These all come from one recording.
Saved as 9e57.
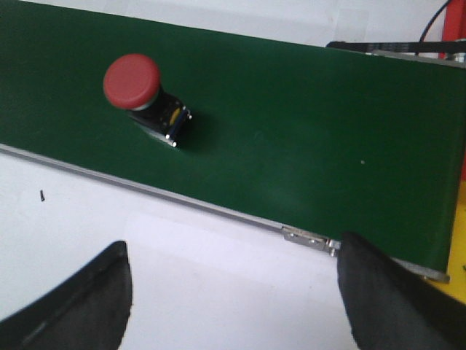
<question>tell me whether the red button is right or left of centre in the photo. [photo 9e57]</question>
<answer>Left.</answer>
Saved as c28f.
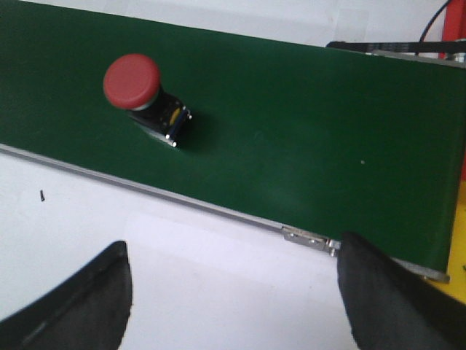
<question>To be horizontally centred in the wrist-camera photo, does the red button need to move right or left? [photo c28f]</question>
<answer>Right.</answer>
